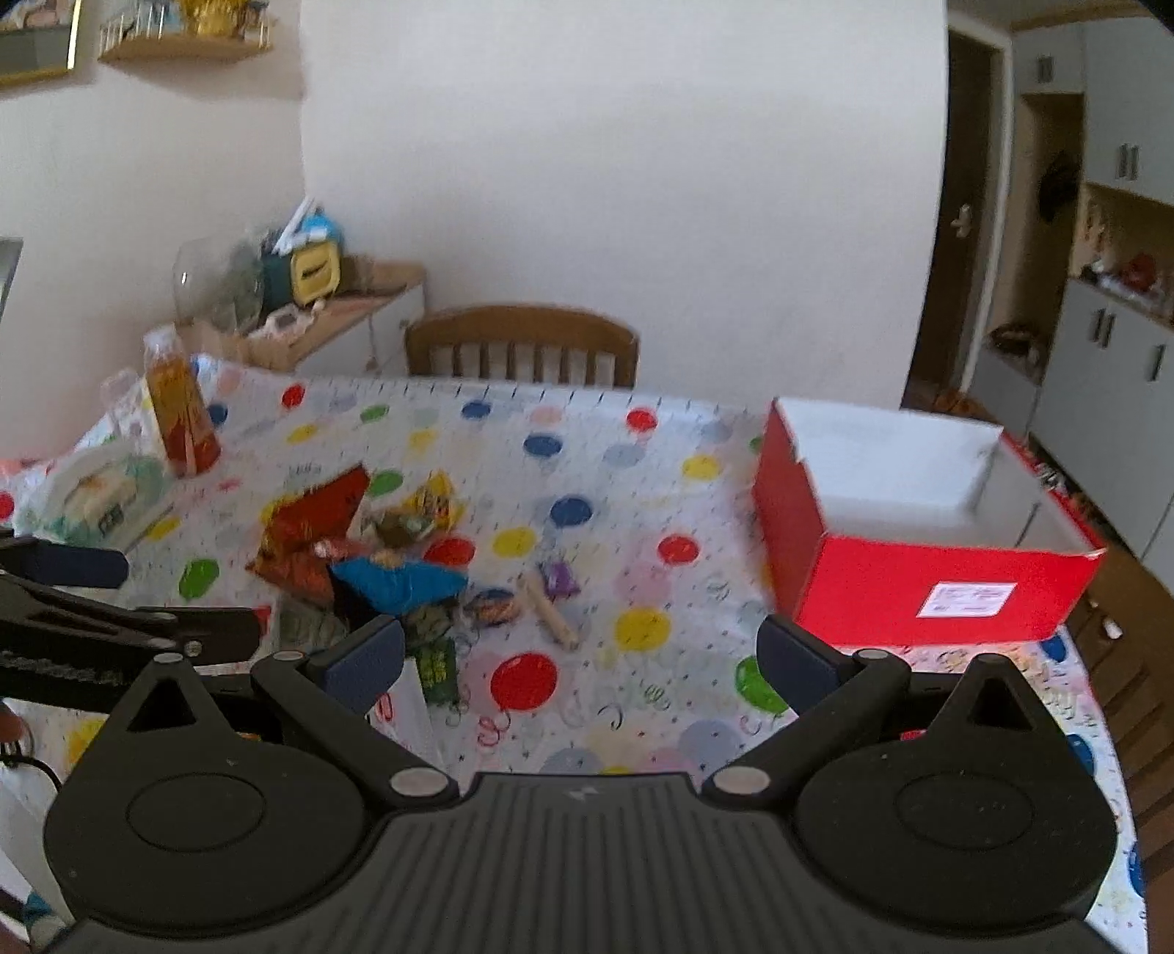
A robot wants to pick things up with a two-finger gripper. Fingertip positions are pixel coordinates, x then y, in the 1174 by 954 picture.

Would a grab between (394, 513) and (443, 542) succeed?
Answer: No

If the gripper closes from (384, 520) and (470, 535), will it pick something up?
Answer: No

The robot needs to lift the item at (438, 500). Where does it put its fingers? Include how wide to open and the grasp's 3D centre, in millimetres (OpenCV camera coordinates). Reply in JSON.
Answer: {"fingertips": [[384, 548], [455, 500]], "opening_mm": 88, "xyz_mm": [-143, 30, 476]}

